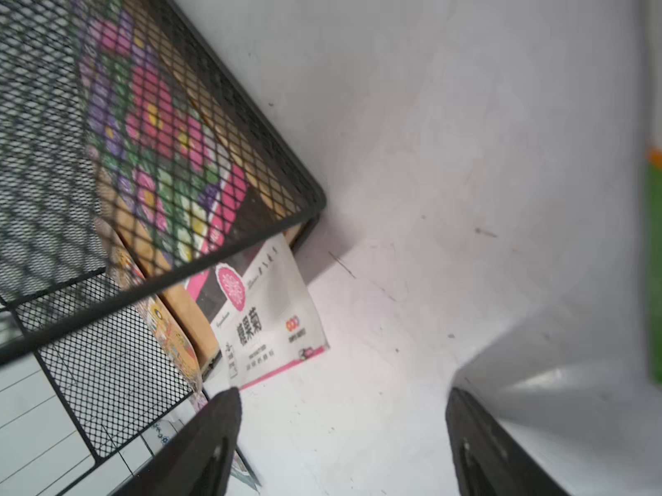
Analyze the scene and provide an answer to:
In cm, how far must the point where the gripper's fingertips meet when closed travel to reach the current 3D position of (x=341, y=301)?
3.7

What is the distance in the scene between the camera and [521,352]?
7.5cm

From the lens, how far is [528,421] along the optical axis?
0.081 metres

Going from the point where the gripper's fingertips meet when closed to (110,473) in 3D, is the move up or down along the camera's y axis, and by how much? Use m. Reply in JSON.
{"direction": "down", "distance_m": 0.383}

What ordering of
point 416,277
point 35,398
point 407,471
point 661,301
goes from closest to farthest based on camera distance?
point 661,301 → point 416,277 → point 407,471 → point 35,398

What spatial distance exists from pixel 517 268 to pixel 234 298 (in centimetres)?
11.6

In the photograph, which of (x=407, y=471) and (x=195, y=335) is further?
(x=195, y=335)

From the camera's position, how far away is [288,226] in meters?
0.087

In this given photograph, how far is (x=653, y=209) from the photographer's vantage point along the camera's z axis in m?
0.049

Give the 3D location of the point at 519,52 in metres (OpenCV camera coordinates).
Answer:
(0.038, -0.037, 0.054)

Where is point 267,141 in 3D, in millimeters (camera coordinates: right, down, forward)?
(-23, -36, 103)

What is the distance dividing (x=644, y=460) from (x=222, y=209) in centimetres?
13.7

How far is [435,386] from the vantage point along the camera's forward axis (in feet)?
0.329

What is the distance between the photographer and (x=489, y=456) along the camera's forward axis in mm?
68

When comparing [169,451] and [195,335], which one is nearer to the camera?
[169,451]

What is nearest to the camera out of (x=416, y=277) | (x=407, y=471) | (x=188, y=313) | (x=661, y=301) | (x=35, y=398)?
(x=661, y=301)

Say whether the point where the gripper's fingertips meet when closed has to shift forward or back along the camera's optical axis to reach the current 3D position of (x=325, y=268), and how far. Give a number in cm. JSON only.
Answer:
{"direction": "forward", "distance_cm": 2.0}

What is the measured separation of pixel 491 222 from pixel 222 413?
0.090m

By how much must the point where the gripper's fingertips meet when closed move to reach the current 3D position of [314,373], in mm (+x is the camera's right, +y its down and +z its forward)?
(-14, 13, 58)

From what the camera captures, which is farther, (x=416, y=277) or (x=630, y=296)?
(x=416, y=277)

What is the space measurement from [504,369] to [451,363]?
16 millimetres

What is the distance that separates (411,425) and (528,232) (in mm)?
91

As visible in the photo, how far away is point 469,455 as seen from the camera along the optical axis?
3.18 inches

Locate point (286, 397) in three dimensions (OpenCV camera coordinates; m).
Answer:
(-0.029, 0.093, 0.186)

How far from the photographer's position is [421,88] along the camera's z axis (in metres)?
0.068

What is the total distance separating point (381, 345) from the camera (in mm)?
111
